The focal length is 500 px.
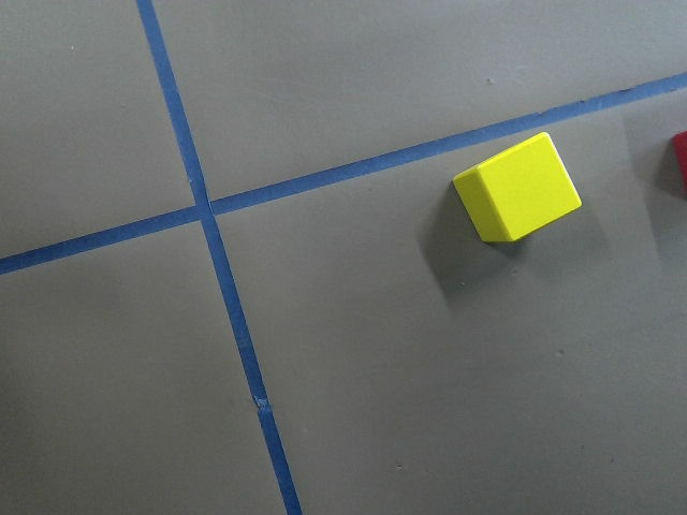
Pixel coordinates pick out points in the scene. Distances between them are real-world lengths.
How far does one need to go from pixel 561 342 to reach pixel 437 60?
0.688 ft

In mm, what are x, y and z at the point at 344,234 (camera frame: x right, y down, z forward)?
(0, -17, 332)

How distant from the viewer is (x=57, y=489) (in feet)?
1.066

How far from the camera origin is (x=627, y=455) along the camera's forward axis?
0.350 meters

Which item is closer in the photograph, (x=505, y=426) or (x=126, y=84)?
(x=126, y=84)

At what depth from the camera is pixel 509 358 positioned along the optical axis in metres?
0.342

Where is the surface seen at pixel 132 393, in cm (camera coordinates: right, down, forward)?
(-13.8, 8.7, 32.6)

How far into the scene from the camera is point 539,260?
0.341m

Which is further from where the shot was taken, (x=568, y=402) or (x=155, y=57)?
(x=568, y=402)

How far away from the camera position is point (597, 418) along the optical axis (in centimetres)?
34.8

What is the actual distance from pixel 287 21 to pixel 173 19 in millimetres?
73

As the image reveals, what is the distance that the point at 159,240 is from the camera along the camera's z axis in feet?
1.065

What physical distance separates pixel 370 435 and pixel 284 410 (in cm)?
6.0

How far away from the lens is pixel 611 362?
0.347m

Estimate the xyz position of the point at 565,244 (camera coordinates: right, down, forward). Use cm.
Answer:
(15.2, -1.1, 34.2)

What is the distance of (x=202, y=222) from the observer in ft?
1.070

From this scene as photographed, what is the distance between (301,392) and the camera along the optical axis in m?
0.334

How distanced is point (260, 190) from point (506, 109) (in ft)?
0.569

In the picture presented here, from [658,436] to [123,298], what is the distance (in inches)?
14.92

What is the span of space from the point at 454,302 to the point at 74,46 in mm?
298
